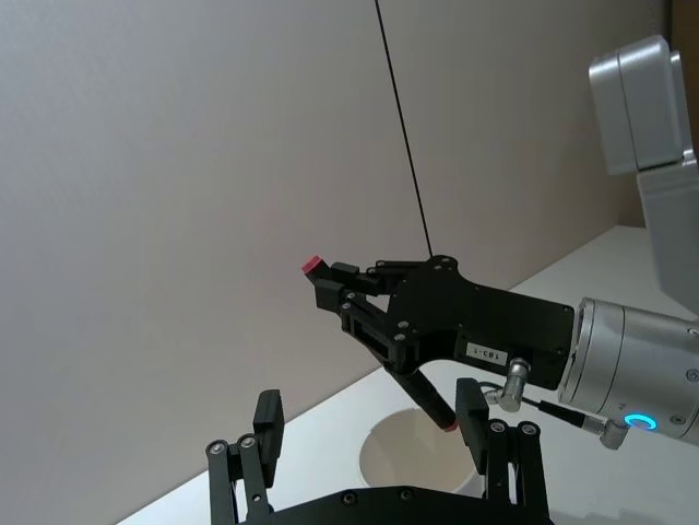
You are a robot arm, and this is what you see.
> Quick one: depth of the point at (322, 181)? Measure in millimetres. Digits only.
502
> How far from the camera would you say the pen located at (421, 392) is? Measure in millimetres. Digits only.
267
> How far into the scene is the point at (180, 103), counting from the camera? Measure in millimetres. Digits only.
413
